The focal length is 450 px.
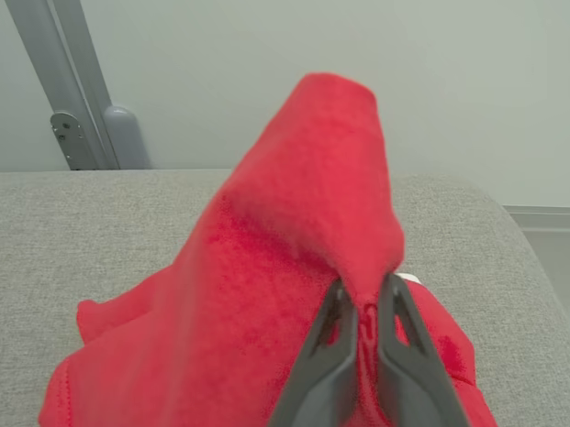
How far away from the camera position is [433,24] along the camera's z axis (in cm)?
56.1

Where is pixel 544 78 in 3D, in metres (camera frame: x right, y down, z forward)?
(0.365, -0.193, 0.609)

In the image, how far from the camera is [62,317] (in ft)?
0.92

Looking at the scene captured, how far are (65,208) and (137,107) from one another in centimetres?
32.2

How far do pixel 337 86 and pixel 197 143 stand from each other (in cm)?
58.2

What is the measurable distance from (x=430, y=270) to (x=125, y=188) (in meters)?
0.25

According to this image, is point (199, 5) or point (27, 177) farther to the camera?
point (199, 5)

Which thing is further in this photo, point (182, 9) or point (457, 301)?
point (182, 9)

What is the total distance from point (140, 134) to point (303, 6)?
11.34 inches

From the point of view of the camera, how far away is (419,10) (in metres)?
0.55

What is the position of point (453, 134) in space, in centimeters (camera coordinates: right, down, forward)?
(25.9, -12.2, 67.8)

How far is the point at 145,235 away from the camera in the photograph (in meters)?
0.33

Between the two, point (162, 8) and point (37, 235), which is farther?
point (162, 8)

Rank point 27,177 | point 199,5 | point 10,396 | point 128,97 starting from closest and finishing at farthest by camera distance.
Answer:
1. point 10,396
2. point 27,177
3. point 199,5
4. point 128,97

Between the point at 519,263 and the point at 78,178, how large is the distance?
368mm

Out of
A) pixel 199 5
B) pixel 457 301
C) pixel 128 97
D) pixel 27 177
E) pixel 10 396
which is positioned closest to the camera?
pixel 10 396

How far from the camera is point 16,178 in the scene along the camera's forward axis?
1.308 ft

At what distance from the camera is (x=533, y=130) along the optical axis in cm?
67.0

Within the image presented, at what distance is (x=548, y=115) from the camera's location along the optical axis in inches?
25.72

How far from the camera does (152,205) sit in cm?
35.9

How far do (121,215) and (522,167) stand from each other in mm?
646

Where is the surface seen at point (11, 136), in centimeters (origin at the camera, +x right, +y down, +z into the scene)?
(-36.2, -10.2, 66.0)

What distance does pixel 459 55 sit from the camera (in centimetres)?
58.8
